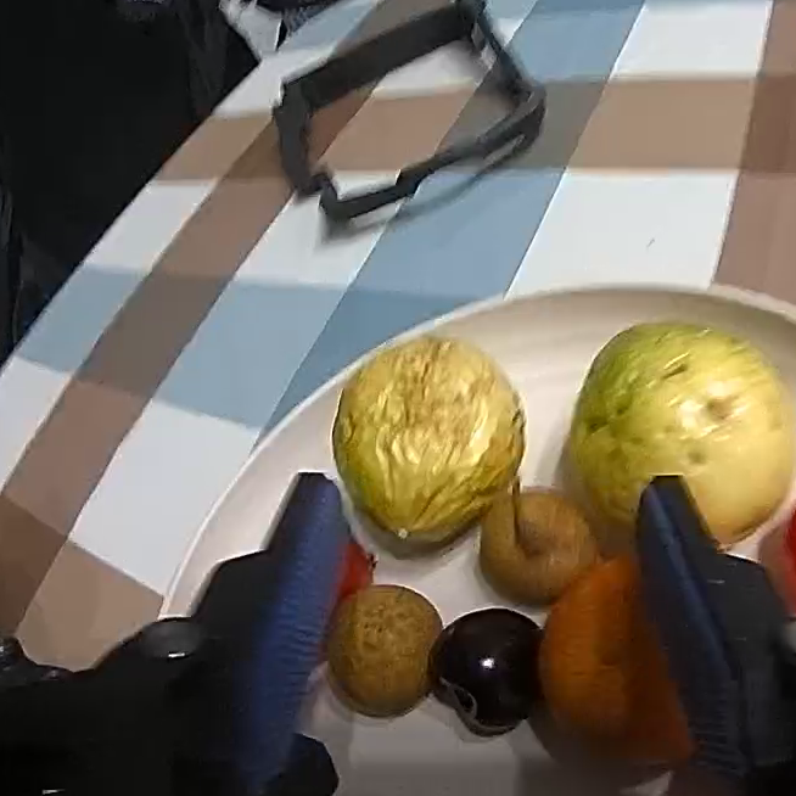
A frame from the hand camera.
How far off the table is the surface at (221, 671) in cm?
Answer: around 9.8 centimetres
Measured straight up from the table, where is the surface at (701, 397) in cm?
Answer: around 4.9 centimetres
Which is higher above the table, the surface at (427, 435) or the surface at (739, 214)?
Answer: the surface at (427, 435)
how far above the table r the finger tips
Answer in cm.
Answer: around 5.4 centimetres
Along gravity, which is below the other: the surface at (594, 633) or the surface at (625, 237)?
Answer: the surface at (625, 237)
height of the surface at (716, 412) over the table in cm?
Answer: around 4.8 centimetres
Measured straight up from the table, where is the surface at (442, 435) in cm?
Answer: around 4.2 centimetres
